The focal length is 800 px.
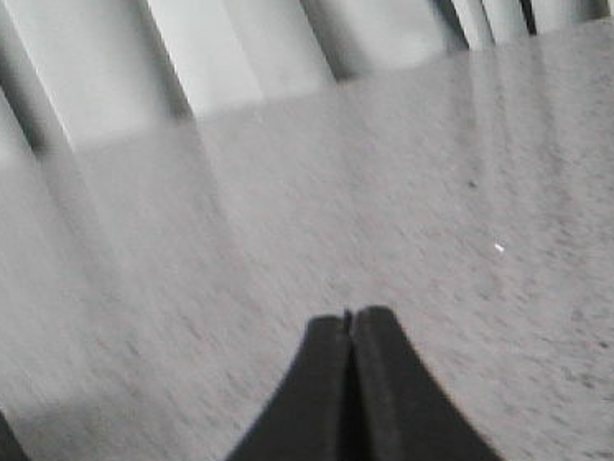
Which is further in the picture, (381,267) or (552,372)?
(381,267)

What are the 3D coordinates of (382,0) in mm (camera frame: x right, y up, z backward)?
(64, 196, -671)

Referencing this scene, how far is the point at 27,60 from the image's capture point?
0.716m

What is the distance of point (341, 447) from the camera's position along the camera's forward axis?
3.20 inches

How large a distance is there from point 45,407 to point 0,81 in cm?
47.0

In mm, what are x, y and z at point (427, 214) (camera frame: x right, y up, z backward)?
(59, 8, -394)

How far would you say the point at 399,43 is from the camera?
27.05 inches

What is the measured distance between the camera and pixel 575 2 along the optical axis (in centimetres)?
62.8

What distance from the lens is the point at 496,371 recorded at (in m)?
0.274

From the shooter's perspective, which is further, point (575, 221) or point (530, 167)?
point (530, 167)

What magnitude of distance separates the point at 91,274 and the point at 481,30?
364 millimetres

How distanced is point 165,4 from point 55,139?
0.573 ft

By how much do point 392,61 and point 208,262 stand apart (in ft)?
1.118

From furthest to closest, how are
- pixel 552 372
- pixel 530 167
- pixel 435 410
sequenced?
pixel 530 167 > pixel 552 372 > pixel 435 410

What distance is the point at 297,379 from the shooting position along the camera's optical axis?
3.69 inches

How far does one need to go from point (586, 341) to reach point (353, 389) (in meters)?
0.202

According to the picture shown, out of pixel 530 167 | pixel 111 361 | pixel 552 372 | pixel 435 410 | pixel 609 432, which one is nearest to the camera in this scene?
pixel 435 410

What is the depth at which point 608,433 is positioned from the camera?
0.233 meters

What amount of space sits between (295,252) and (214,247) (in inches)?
2.28

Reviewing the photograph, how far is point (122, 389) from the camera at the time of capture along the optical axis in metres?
0.343

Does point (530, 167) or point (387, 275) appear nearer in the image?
point (387, 275)

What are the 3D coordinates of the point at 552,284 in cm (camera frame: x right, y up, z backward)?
(9.4, -2.0, -30.8)

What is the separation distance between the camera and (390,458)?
78 millimetres
